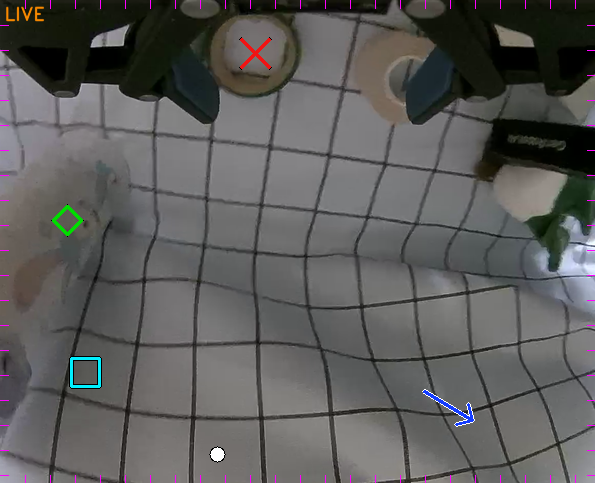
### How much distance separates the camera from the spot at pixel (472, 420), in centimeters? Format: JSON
{"result_cm": 18.0}

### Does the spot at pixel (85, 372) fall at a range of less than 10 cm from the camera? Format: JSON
{"result": false}

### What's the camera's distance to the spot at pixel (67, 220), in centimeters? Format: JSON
{"result_cm": 15.1}

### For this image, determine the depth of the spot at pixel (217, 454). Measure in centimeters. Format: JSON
{"result_cm": 16.0}

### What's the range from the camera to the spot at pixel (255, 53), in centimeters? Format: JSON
{"result_cm": 17.9}

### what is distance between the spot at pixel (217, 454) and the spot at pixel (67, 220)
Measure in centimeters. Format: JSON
{"result_cm": 12.8}

